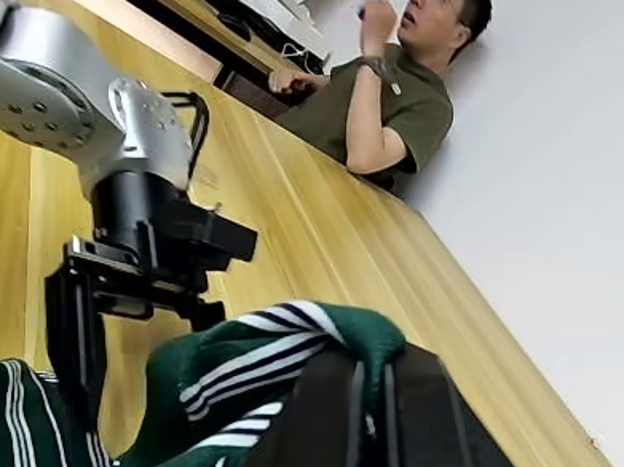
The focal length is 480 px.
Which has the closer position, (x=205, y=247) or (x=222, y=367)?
(x=222, y=367)

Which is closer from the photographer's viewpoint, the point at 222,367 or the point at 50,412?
the point at 222,367

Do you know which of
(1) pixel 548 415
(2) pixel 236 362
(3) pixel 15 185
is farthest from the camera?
(1) pixel 548 415

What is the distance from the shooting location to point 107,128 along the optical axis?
0.297m

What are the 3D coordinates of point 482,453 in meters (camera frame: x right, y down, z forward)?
(0.022, 0.029, 0.059)

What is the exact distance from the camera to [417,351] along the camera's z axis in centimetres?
8.3

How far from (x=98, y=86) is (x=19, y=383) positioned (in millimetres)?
167

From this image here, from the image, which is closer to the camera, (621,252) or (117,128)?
(117,128)

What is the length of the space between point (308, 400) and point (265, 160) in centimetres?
75.7

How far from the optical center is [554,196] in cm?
90.8

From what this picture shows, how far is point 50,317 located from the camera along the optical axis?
0.264 metres

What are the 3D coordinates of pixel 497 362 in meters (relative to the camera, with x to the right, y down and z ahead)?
(0.288, 0.200, 0.709)

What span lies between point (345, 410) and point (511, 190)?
3.338 feet

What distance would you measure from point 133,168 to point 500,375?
58.5 centimetres

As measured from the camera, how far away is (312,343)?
98 mm

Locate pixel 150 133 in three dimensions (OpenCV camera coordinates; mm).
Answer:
(-92, -57, 311)

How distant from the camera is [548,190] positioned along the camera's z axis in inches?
36.47

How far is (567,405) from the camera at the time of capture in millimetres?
744

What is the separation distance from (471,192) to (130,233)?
0.912 meters

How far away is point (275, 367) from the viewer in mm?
104

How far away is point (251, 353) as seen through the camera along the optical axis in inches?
4.27

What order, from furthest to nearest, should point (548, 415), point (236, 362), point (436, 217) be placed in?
point (436, 217), point (548, 415), point (236, 362)

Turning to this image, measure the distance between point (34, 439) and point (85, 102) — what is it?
0.587 feet
